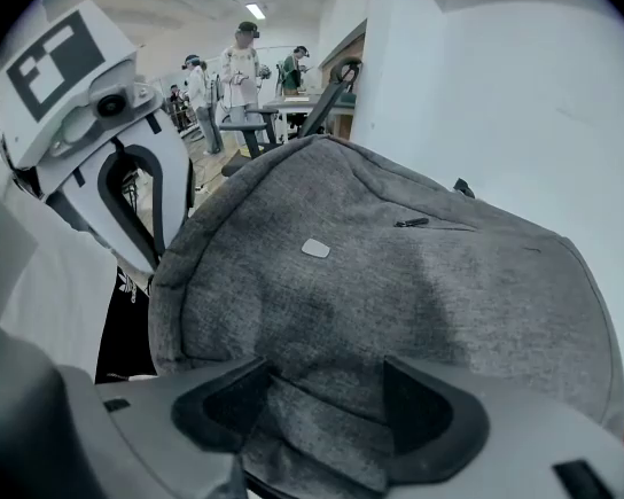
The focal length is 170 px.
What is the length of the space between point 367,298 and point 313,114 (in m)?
1.23

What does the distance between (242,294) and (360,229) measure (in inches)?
4.86

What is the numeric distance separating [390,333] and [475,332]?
6.0 cm

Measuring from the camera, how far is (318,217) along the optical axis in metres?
0.17

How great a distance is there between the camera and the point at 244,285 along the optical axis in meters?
0.12

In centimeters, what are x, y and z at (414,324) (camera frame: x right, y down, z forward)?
(7.0, 4.9, 10.0)

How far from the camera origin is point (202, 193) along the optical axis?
152.6cm

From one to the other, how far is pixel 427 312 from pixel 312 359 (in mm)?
85

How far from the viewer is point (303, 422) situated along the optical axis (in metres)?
0.07

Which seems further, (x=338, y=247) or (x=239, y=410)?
(x=338, y=247)

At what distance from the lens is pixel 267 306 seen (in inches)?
4.60

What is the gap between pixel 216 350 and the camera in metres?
0.10

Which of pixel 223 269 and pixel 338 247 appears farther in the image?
pixel 338 247

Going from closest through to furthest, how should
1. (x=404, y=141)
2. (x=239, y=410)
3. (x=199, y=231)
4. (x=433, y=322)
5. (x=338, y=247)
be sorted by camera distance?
(x=239, y=410), (x=433, y=322), (x=199, y=231), (x=338, y=247), (x=404, y=141)

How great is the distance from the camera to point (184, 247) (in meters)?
0.11

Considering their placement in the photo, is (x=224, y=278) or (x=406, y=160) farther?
(x=406, y=160)

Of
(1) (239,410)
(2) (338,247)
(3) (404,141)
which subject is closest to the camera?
(1) (239,410)

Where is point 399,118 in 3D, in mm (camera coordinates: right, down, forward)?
(373, -584, 625)

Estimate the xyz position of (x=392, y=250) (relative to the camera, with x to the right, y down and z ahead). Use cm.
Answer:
(7.2, 0.0, 14.6)

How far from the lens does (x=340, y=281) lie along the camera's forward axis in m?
0.13

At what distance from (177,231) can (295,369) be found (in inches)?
4.97

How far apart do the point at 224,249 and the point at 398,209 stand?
0.599 feet

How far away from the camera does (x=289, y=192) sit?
163mm
